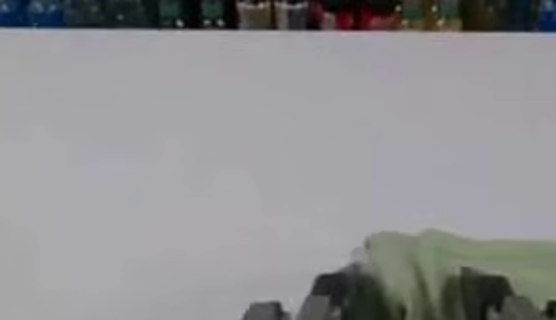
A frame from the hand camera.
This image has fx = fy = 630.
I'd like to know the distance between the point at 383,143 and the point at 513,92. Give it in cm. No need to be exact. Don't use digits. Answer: ten centimetres
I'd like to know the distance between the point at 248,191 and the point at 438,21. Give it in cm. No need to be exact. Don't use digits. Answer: ninety-five centimetres
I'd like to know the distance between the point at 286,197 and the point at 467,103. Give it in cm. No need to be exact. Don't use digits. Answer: thirteen centimetres
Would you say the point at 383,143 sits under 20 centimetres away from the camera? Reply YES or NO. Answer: NO
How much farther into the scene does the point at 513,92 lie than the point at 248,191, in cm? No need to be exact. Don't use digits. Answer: six centimetres
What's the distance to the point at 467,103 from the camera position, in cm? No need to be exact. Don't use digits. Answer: thirty-five centimetres
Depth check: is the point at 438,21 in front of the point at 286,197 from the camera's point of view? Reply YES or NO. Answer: NO
